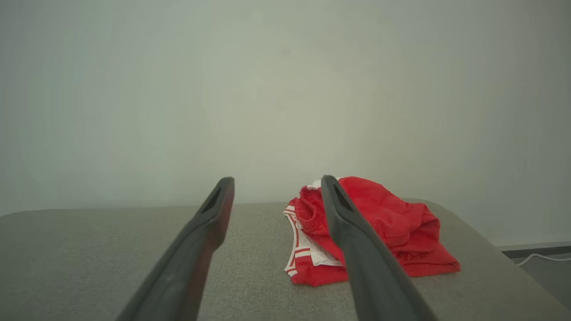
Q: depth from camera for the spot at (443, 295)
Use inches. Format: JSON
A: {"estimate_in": 9.4}
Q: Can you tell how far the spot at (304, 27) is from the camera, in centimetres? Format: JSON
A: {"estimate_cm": 45.0}
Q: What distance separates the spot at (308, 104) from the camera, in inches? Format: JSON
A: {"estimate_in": 19.6}
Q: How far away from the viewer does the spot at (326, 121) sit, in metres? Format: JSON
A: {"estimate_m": 0.509}
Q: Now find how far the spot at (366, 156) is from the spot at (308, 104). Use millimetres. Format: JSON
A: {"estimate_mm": 192}
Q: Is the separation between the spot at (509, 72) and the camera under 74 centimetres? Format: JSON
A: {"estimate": true}
